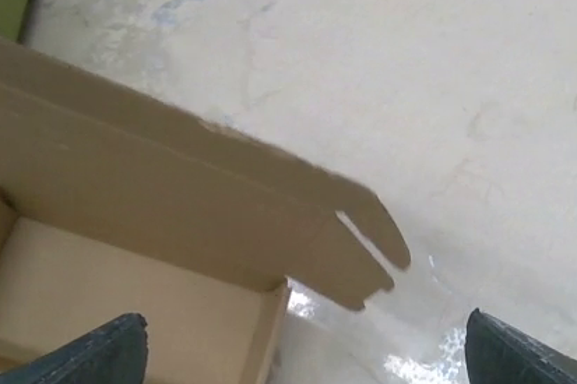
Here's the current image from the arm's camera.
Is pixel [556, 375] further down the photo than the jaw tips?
Yes.

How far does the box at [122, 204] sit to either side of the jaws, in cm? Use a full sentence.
To be in line with the box at [122, 204], the fingertips should slide 10.0 cm to the left.

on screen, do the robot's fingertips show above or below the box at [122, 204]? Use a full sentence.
In the picture, the robot's fingertips are below the box at [122, 204].

